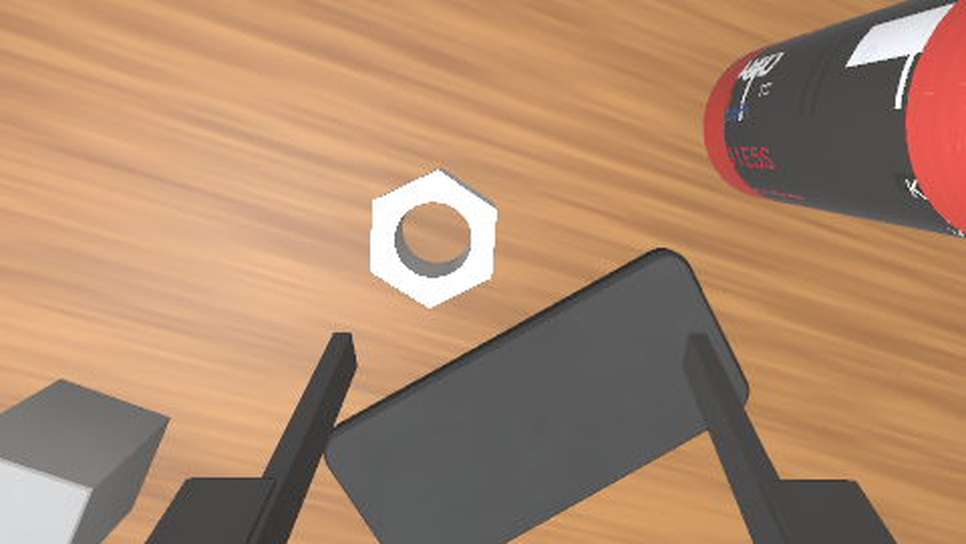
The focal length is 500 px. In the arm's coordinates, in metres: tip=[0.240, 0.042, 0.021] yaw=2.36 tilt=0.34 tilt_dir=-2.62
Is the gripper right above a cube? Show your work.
Cube: pixel (67, 478)
Where the gripper would land: (500, 269)
Gap right in the image ≈ -0.125 m
Gap up in the image ≈ -0.048 m
Image right, in the arm's axes = (cos(yaw), sin(yaw)) = (cos(2.36), sin(2.36)) = (-0.710, 0.704)
Image up, in the arm's axes = (-sin(yaw), cos(yaw)) = (-0.704, -0.710)
Move = gap right * image right + gap up * image up = -0.125 * (-0.710, 0.704) + (-0.048) * (-0.704, -0.710) = (0.123, -0.054) m
Goal = tip + move = (0.240, 0.042) + (0.123, -0.054) = (0.363, -0.012) m
Length of the move = sqrt(0.123^2 + (-0.054)^2) = 0.134 m
Lined up (within 0.02 m)? 0.134 >= 0.02, so no
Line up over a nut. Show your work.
Nut: pixel (415, 268)
Where the gripper would land: (500, 269)
Gap right in the image ≈ -0.029 m
Gap up in the image ≈ 0.005 m
Image right, in the arm's axes = (cos(yaw), sin(yaw)) = (cos(2.36), sin(2.36)) = (-0.710, 0.704)
Image up, in the arm's axes = (-sin(yaw), cos(yaw)) = (-0.704, -0.710)
Move = gap right * image right + gap up * image up = -0.029 * (-0.710, 0.704) + 0.005 * (-0.704, -0.710) = (0.017, -0.024) m
Goal = tip + move = (0.240, 0.042) + (0.017, -0.024) = (0.257, 0.018) m
Length of the move = sqrt(0.017^2 + (-0.024)^2) = 0.029 m
Lined up before the move (within 0.02 m)? 0.029 >= 0.02, so no
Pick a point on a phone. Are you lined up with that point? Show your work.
Phone: pixel (532, 418)
Where the gripper would land: (500, 269)
Gap right in the image ≈ 0.011 m
Gap up in the image ≈ -0.054 m
Image right, in the arm's axes = (cos(yaw), sin(yaw)) = (cos(2.36), sin(2.36)) = (-0.710, 0.704)
Image up, in the arm's axes = (-sin(yaw), cos(yaw)) = (-0.704, -0.710)
Move = gap right * image right + gap up * image up = 0.011 * (-0.710, 0.704) + (-0.054) * (-0.704, -0.710) = (0.030, 0.046) m
Goal = tip + move = (0.240, 0.042) + (0.030, 0.046) = (0.270, 0.088) m
Length of the move = sqrt(0.030^2 + 0.046^2) = 0.055 m
Lined up (within 0.02 m)? 0.055 >= 0.02, so no
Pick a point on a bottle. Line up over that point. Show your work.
Bottle: pixel (892, 113)
Where the gripper would land: (500, 269)
Gap right in the image ≈ 0.074 m
Gap up in the image ≈ 0.052 m
Image right, in the arm's axes = (cos(yaw), sin(yaw)) = (cos(2.36), sin(2.36)) = (-0.710, 0.704)
Image up, in the arm's axes = (-sin(yaw), cos(yaw)) = (-0.704, -0.710)
Move = gap right * image right + gap up * image up = 0.074 * (-0.710, 0.704) + 0.052 * (-0.704, -0.710) = (-0.089, 0.015) m
Goal = tip + move = (0.240, 0.042) + (-0.089, 0.015) = (0.151, 0.057) m
Length of the move = sqrt((-0.089)^2 + 0.015^2) = 0.090 m
Lined up before the move (within 0.02 m)? 0.090 >= 0.02, so no
